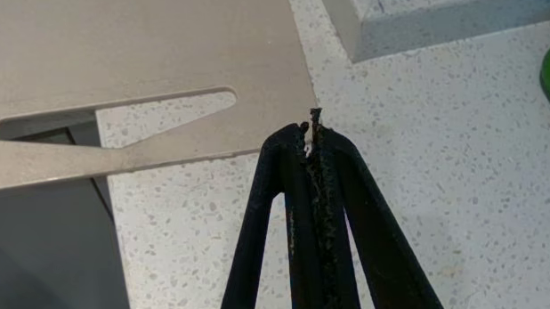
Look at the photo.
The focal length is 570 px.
Question: i need the depth for pixel column 206, row 77
In mm, please. No need to be exact.
Answer: 362 mm

Question: Could you estimate how far pixel column 496, row 35 is from the camera in mm? No need to be exact.
Answer: 398 mm

Question: What distance is pixel column 416, row 134 from the camera at in mm? No need to be exact.
Answer: 355 mm

Question: Checking: how far is pixel column 313, row 68 from my camera right now in mm? No need to be exact.
Answer: 374 mm

